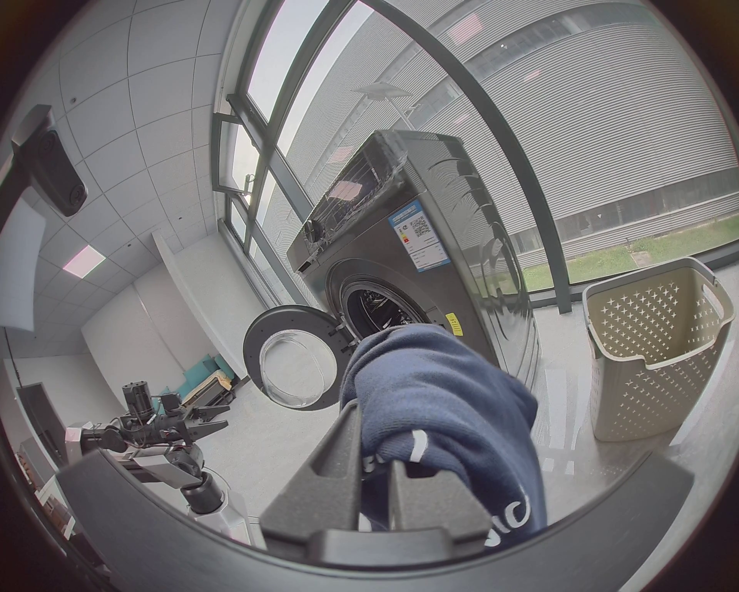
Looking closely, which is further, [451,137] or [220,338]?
[220,338]

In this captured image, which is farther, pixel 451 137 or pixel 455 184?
pixel 451 137

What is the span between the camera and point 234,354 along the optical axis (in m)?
2.934

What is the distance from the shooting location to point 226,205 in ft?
10.038

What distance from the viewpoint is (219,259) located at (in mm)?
3384

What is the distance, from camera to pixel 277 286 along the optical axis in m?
3.456

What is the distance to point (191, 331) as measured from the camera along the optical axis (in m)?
2.771

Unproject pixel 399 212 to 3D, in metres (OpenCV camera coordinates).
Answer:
(0.046, -0.131, 0.303)

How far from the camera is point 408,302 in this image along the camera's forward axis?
428 mm

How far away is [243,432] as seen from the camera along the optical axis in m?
1.331

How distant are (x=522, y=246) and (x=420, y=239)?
0.839m

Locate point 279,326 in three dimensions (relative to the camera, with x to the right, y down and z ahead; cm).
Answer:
(-31.9, 11.1, 66.3)

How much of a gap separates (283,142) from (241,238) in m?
2.733

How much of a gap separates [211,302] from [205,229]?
1.512 meters

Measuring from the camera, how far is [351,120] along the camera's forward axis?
3.232 feet

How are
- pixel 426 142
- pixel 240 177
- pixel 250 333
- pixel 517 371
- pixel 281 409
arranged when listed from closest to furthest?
pixel 426 142
pixel 517 371
pixel 250 333
pixel 281 409
pixel 240 177

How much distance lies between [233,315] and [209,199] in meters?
2.086

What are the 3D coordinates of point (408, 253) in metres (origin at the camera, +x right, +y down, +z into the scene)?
(0.066, -0.071, 0.339)

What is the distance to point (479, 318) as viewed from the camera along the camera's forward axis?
0.315 m

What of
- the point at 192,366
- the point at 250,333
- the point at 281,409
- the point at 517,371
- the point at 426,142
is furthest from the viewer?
the point at 192,366

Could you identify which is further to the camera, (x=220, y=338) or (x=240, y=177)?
(x=220, y=338)

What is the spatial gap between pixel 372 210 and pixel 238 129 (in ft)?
8.660

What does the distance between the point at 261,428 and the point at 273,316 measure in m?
1.276
